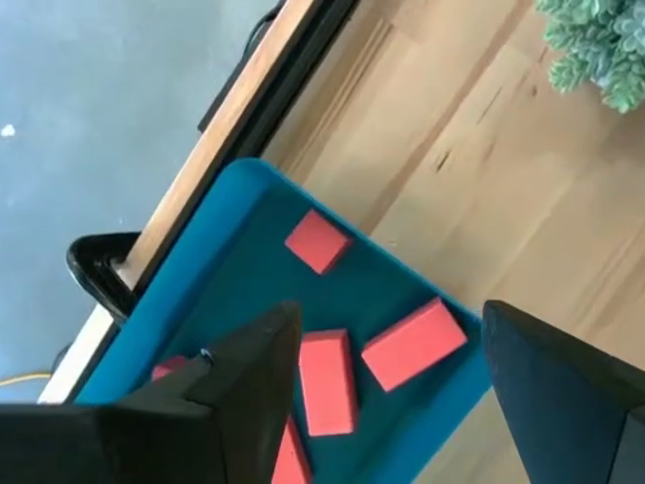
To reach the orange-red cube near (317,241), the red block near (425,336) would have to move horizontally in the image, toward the left.
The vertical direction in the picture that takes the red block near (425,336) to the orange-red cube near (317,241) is up.
